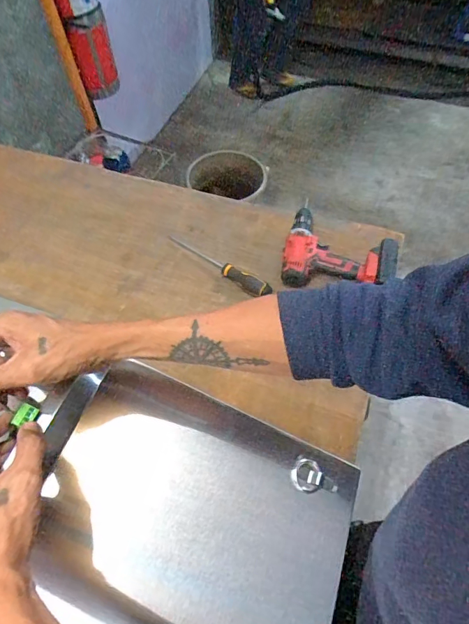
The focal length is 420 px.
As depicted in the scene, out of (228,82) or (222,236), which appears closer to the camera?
(222,236)

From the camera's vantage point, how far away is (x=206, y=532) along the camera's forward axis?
44.8 centimetres

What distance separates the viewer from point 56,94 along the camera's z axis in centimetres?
125.9

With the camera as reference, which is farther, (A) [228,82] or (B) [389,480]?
(A) [228,82]

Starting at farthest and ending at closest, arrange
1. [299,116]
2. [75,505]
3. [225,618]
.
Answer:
[299,116] → [75,505] → [225,618]

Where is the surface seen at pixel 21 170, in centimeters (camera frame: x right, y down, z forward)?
(-49.5, -33.0, 95.9)

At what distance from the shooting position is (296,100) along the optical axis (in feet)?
7.107

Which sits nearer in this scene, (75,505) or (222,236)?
(75,505)

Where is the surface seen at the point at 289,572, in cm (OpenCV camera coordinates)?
(5.9, 27.7, 45.3)

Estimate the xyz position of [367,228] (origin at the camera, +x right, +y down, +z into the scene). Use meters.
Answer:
(0.275, -0.174, 0.857)

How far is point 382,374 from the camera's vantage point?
335 millimetres

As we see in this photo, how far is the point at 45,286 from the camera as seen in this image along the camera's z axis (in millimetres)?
804

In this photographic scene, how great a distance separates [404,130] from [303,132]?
0.508 meters

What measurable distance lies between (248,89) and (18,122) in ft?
5.038

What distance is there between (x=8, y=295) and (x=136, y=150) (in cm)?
80.7

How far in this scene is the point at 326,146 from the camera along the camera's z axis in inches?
82.93

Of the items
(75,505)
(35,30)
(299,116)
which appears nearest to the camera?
(75,505)

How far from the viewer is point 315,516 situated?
1.590 ft

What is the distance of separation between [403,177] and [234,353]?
1869mm

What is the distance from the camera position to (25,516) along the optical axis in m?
0.323

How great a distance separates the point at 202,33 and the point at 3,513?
218.4 centimetres

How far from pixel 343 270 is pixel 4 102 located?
1.035m

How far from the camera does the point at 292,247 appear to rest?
0.771 m
